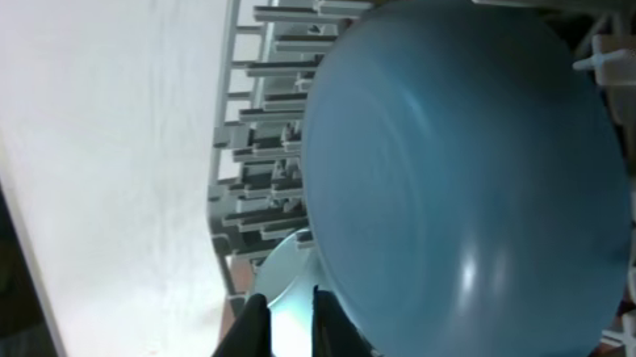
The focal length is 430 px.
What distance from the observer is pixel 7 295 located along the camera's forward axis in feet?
2.579

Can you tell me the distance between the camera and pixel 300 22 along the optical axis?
403 millimetres

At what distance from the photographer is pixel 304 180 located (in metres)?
0.269

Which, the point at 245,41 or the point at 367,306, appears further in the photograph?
the point at 245,41

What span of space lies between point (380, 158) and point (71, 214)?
640mm

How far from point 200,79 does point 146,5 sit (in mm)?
122

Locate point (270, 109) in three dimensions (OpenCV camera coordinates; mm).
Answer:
(-54, -78, 476)

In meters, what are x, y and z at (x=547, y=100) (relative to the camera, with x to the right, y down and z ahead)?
(0.075, -0.026, 0.146)

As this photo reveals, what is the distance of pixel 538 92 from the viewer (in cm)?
14.7

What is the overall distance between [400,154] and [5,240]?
2.579ft

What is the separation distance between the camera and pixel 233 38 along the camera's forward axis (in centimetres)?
42.1

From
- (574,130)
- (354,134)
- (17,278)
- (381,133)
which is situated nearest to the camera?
(574,130)

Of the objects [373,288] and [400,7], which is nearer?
[400,7]

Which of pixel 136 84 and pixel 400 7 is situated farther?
pixel 136 84

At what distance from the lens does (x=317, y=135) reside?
0.240 m

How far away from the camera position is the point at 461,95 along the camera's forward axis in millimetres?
151

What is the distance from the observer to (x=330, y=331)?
0.078 m

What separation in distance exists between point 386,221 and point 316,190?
7.3 cm

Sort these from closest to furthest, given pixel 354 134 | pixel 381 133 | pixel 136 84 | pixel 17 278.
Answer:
pixel 381 133
pixel 354 134
pixel 136 84
pixel 17 278

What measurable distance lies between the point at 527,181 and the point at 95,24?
0.507 meters

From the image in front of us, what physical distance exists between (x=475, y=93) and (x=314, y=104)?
10.4 centimetres

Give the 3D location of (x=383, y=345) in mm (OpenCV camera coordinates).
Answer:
(32, 82, 213)

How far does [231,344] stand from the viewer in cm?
7.1
